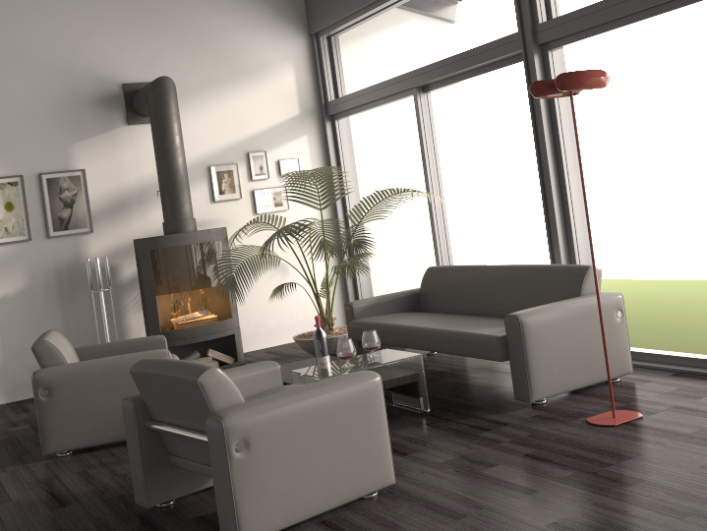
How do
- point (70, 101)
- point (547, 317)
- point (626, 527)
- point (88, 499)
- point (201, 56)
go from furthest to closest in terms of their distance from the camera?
point (201, 56) → point (70, 101) → point (547, 317) → point (88, 499) → point (626, 527)

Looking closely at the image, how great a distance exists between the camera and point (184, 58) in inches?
323

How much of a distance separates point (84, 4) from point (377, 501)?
5769 millimetres

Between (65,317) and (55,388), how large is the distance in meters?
2.54

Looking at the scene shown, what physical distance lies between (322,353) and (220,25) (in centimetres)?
427

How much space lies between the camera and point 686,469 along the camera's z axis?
3720 mm

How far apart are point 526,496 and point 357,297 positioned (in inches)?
213

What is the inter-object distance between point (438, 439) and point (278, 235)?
2.85 metres

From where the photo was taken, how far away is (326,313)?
7.78 meters

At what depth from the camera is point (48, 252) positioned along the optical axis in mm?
7603

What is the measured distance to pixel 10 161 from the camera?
7448mm

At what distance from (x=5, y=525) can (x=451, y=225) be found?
641 centimetres

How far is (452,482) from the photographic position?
3.94m

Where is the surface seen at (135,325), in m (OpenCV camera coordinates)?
(-2.00, 0.55, 7.98)

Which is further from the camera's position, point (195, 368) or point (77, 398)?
point (77, 398)

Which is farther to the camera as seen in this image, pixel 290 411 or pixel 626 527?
pixel 290 411

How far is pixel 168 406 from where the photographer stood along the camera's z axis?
12.6ft

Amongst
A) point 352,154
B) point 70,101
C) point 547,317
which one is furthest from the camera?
point 352,154

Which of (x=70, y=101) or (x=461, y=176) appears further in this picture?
(x=461, y=176)

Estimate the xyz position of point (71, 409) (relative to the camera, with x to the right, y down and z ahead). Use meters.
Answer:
(-1.71, 0.87, 5.29)

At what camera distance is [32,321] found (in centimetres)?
754

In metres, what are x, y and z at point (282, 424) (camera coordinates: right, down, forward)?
(-0.28, 0.64, 3.54)

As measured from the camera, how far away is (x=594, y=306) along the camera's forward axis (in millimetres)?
5244
